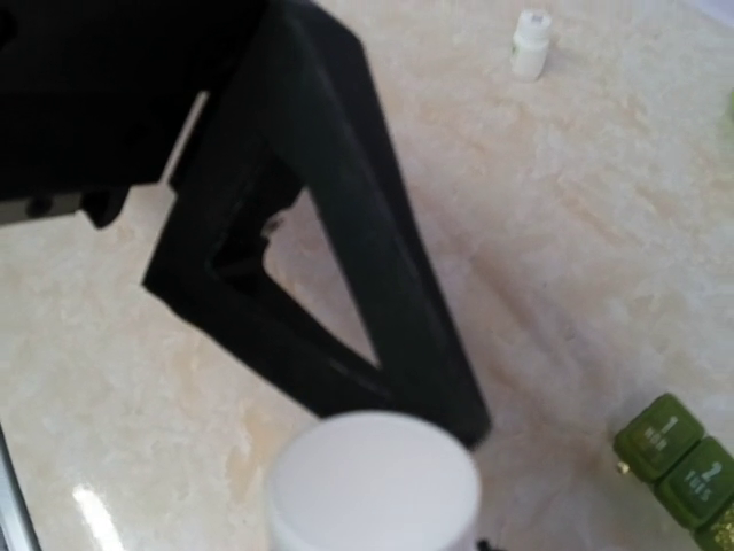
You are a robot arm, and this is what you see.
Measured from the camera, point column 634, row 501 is 26.2 cm away.
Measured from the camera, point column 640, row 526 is 25.5 cm away.
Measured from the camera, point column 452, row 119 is 43.0 cm away.
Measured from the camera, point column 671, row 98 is 44.0 cm away.
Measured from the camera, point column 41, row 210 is 10.5 cm away.
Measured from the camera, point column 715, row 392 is 29.2 cm away.
